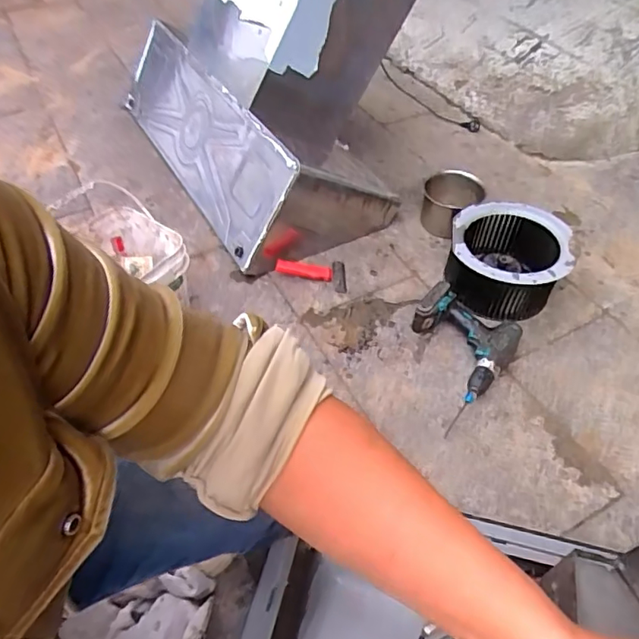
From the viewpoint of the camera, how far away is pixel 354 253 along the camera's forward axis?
1301 millimetres

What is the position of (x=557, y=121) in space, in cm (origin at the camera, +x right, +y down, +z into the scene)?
(74.8, -62.4, 169.4)

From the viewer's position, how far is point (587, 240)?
1.35 metres

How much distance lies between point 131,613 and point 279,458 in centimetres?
58.2

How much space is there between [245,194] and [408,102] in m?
0.85

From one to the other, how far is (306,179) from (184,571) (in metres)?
0.89

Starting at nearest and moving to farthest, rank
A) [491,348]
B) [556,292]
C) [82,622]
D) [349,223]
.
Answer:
[82,622], [491,348], [556,292], [349,223]

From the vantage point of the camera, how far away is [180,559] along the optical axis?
1.512ft

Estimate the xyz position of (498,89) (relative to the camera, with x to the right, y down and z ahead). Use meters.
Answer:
(0.590, -0.754, 1.770)

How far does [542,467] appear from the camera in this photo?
0.94 m

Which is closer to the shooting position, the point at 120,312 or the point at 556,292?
the point at 120,312

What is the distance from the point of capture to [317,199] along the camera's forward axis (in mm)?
1324

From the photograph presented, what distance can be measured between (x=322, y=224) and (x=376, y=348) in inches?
15.53

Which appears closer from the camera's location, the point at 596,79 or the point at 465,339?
the point at 465,339

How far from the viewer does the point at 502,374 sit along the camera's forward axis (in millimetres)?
1059

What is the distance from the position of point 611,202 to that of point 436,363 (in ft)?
2.62

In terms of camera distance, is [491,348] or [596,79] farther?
[596,79]

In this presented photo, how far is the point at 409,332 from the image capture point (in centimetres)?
112.6

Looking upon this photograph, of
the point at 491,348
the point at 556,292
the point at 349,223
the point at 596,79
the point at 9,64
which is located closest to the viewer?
the point at 491,348

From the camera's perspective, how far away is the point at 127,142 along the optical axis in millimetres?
1706

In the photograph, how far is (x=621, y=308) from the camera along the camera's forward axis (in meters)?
1.19

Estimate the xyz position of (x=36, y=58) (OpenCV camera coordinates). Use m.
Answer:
(-1.190, -1.100, 2.267)

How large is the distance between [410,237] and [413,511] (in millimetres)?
1070
